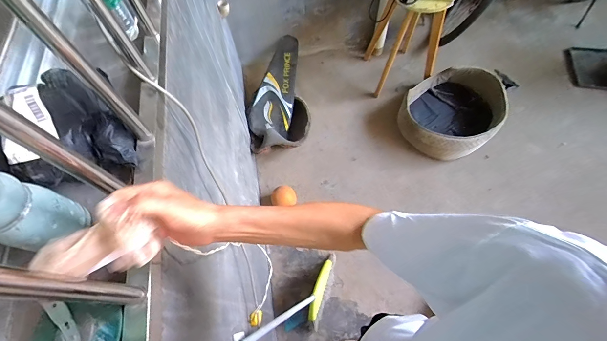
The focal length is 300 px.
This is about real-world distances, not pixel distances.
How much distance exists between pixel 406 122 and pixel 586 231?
0.94m

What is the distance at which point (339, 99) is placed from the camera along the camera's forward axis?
1756mm

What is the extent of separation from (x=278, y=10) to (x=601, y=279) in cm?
174.5

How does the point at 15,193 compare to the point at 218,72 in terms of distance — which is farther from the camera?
the point at 218,72

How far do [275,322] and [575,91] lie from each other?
1.61 m

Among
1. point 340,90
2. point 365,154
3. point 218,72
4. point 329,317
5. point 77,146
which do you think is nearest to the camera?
point 77,146

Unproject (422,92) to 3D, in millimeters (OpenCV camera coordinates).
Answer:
(607, -396, 1517)

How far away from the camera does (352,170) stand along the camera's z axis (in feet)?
5.22

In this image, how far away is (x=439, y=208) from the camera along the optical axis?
4.663ft

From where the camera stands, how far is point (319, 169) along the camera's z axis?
63.27 inches

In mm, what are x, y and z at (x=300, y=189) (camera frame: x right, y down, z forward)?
(-16, 95, 1476)

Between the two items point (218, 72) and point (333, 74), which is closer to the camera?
point (218, 72)

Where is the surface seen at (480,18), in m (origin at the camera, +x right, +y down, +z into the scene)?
(1.189, -1.022, 2.005)

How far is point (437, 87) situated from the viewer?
147.8 cm

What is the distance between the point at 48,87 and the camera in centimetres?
41.5

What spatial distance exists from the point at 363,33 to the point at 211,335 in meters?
1.74

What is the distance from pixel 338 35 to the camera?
1.80 metres

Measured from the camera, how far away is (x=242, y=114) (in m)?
1.48

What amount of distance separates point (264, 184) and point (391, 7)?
107.6 cm

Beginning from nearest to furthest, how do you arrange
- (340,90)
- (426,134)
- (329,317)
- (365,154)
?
(329,317), (426,134), (365,154), (340,90)

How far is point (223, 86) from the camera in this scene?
1140 millimetres

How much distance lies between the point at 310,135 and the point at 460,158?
2.440ft

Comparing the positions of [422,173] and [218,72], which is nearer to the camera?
[218,72]
